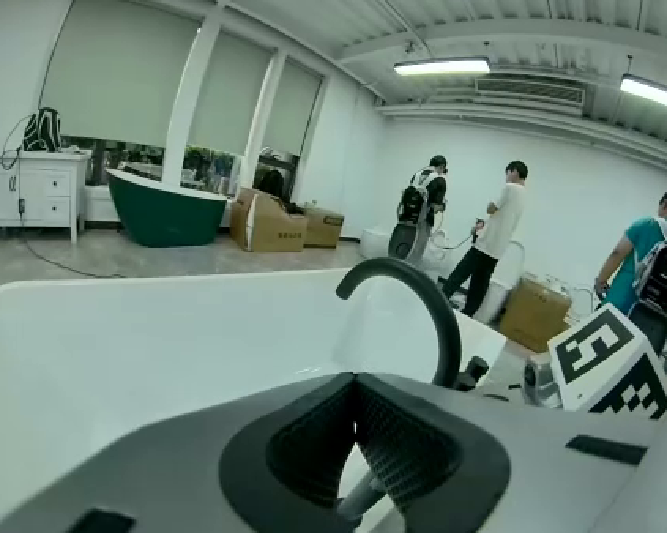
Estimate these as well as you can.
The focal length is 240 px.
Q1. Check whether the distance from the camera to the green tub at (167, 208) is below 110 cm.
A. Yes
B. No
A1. B

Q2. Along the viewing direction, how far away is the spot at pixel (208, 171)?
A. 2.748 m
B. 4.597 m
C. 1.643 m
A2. A

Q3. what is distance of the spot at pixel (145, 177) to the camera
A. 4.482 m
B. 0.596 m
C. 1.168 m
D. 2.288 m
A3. D

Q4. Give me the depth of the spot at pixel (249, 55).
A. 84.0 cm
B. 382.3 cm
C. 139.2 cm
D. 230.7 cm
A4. D

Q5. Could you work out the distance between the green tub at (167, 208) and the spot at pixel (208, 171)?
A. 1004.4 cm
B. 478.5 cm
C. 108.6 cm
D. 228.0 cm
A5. C

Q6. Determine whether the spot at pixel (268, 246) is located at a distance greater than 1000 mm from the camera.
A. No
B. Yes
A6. B

